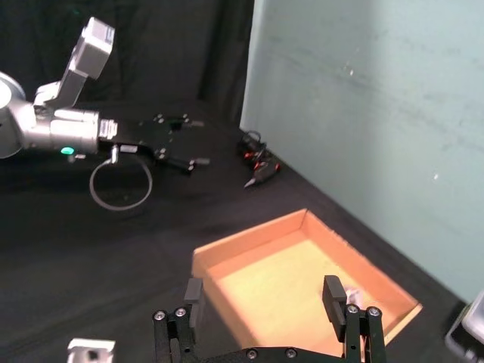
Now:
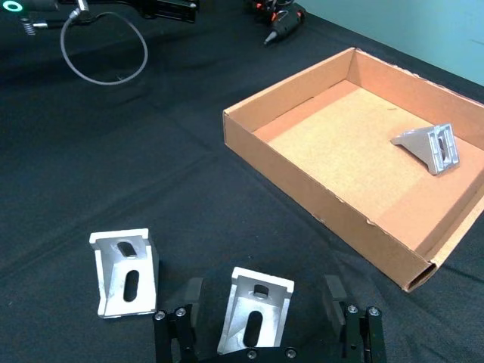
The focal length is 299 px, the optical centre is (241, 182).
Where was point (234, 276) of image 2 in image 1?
out of view
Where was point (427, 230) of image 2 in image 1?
out of view
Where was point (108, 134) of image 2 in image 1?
[104, 245]
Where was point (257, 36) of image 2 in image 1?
[241, 177]
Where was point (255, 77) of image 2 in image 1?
[229, 215]
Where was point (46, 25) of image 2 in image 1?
[84, 157]
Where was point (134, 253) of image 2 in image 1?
[97, 359]
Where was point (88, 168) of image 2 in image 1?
[81, 273]
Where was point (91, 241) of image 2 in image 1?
[69, 347]
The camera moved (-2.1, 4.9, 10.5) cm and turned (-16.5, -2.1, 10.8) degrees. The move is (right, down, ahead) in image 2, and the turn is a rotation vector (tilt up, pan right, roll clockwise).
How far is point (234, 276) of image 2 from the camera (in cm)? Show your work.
Match in image 1: out of view, so can't triangulate
Depth by eye ≈ 16.9 cm
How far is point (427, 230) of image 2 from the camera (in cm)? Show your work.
Match in image 1: out of view, so can't triangulate
Depth by eye ≈ 24.0 cm
